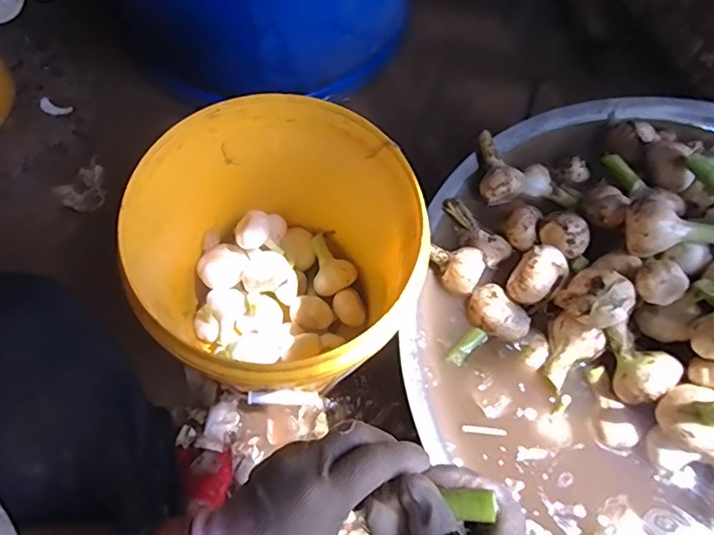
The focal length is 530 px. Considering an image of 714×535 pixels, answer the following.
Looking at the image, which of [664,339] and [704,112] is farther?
[704,112]

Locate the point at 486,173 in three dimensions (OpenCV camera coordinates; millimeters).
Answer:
(153, -119, 689)

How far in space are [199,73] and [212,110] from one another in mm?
384

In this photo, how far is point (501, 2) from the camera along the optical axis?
1231mm

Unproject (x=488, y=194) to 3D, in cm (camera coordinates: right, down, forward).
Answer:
(15.4, -9.3, 68.1)

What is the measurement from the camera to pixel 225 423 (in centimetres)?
69.5

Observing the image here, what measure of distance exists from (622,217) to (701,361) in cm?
16.2

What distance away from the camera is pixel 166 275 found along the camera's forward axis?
2.034ft

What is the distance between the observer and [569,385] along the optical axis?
62.2cm

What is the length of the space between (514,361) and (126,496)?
0.419 meters

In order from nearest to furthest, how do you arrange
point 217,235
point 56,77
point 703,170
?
point 703,170
point 217,235
point 56,77

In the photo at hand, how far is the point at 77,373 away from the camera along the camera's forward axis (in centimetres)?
33.8

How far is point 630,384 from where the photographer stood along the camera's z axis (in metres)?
0.590

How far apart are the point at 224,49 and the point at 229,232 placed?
308 millimetres

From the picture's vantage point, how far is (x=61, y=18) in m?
0.994

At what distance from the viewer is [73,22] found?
3.256ft

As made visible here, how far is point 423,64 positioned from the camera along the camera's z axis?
3.253 ft

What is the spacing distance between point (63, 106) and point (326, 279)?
60.4 centimetres

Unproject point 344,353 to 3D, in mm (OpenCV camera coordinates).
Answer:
(-15, 73, 468)

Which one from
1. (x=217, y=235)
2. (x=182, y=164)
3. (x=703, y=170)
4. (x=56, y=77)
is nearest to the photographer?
(x=182, y=164)

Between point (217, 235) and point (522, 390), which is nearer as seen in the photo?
point (522, 390)

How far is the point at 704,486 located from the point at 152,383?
0.637 m

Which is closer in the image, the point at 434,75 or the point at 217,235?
the point at 217,235
